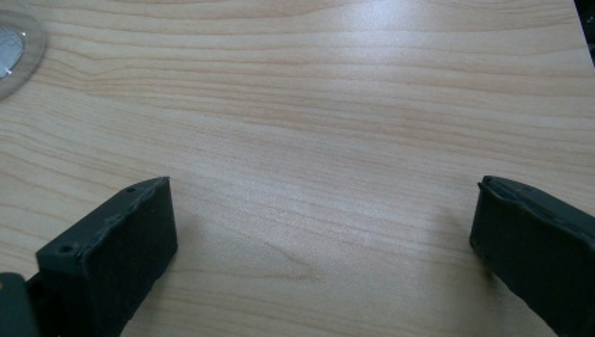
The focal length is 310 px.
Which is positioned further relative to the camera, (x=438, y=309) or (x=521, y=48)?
(x=521, y=48)

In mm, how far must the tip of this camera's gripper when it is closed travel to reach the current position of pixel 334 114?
29

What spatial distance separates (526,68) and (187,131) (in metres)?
0.144

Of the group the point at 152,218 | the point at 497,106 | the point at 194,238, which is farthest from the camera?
the point at 497,106

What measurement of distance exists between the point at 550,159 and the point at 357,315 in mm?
90

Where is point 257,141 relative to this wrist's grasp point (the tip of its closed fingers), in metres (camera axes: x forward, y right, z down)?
(0.001, -0.023, -0.017)

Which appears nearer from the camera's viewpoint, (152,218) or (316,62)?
(152,218)

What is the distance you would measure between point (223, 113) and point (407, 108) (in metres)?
0.072

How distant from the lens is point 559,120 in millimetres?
117

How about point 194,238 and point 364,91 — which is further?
point 364,91

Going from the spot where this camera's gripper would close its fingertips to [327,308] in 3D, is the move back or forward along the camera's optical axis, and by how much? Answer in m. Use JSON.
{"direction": "back", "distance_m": 0.024}

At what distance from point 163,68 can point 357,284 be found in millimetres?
115

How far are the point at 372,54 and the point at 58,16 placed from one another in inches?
5.90

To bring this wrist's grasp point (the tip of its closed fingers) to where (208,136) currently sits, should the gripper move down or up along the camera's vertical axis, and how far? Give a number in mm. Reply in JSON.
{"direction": "up", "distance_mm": 18}

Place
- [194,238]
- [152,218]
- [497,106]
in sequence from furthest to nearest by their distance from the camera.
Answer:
[497,106]
[194,238]
[152,218]

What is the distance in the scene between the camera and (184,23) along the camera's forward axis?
143mm

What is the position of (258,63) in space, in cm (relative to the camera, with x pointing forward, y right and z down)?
(13.1, -1.6, -4.5)

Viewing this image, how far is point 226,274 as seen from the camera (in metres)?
0.092

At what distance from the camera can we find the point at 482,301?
8.8 centimetres

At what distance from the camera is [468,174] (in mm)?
107

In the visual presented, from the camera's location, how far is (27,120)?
0.118 meters

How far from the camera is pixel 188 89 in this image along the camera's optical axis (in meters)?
0.125

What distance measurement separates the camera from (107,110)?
0.120 meters

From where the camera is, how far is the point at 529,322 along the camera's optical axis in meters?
0.086

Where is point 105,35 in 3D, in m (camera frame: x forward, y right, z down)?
(0.139, -0.088, -0.061)

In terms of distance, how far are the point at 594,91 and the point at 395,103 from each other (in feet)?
0.269

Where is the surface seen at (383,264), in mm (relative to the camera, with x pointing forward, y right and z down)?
(93, 27, 30)
